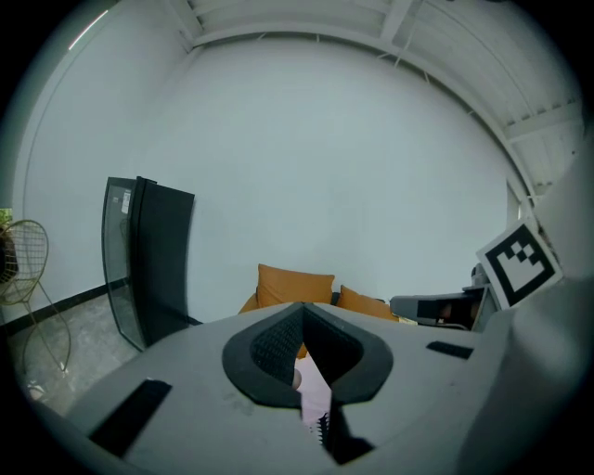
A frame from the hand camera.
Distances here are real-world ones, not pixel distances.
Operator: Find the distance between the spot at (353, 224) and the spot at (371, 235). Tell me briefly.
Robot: 5.1 in or so.
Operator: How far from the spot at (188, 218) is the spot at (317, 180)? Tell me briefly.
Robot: They're about 31.7 in apart.
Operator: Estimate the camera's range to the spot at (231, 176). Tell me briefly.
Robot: 28.8 in.
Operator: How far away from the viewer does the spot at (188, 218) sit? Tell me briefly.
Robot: It's roughly 28.6 in from the lens.
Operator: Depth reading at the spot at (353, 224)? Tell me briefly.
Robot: Looks like 29.3 in.
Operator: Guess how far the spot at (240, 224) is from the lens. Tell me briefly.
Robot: It's about 30.0 in away.
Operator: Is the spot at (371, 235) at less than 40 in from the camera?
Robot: Yes.
